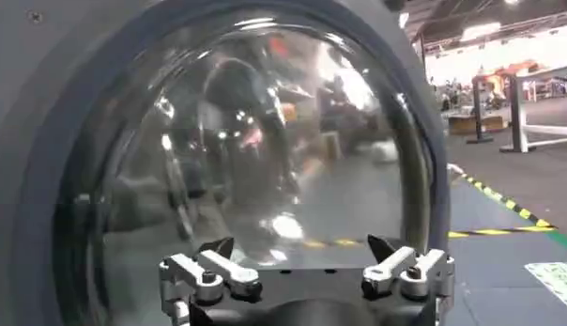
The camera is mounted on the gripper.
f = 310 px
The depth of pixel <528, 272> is 43.7 inches.
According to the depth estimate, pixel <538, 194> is 77.7 inches from the camera.
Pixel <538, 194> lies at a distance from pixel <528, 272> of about 45.9 inches.
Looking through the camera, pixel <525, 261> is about 46.9 inches away.
